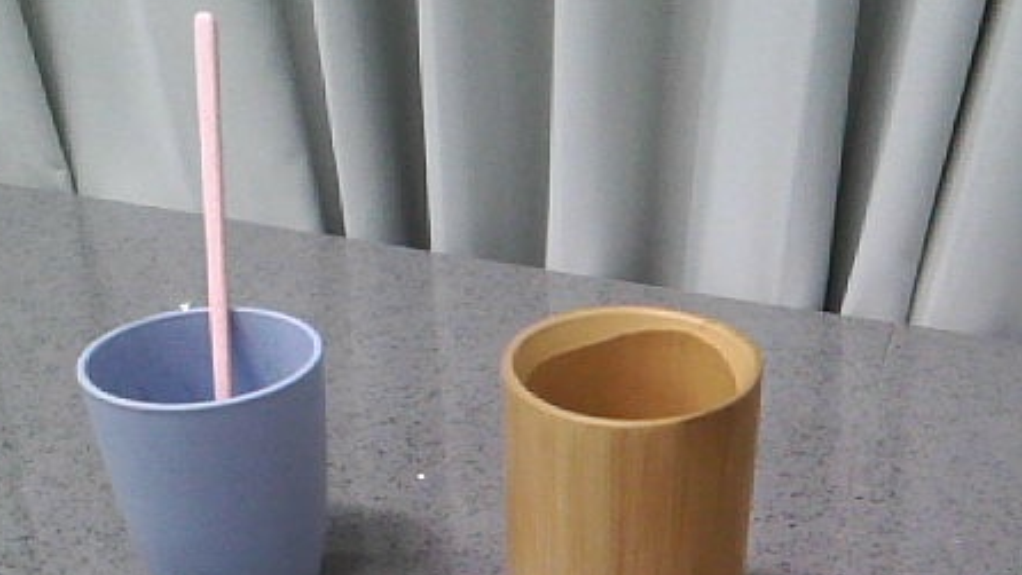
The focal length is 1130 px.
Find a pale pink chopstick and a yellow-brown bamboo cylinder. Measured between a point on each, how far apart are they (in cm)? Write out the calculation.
Pale pink chopstick: pixel (207, 33), depth ≈ 41.3 cm
Yellow-brown bamboo cylinder: pixel (629, 399), depth ≈ 38.9 cm
Difference in the image plane ≈ 20.4 cm
Depth difference = 41.3 - 38.9 = 2.4 cm
Total distance = √(difference in the image plane² + depth difference²) = √(20.4² + 2.4²) = 20.5 cm
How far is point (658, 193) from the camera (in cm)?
73.7
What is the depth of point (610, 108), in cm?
69.5
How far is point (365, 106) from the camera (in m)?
0.744
